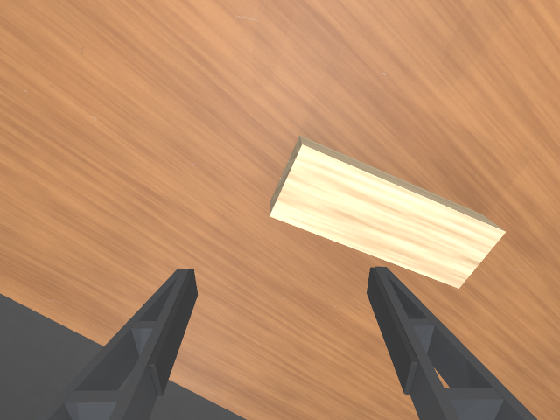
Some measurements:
Question: What depth would a depth sensor at the camera report for the block at (381, 214) (millimetres)? Leave out the unit.
Answer: 139

Question: How far does the camera sit from point (54, 246) (millimetres)? Leave out the unit.
Answer: 168

Question: the depth at point (501, 171) (millimetres)? Leave out the unit.
Answer: 150

Question: How far from the camera would you say point (559, 142) is (millimetres)? Leave out the unit.
Answer: 144

Question: Report the depth value at point (206, 41). Measure in millimetres. Leave out the unit.
Answer: 127

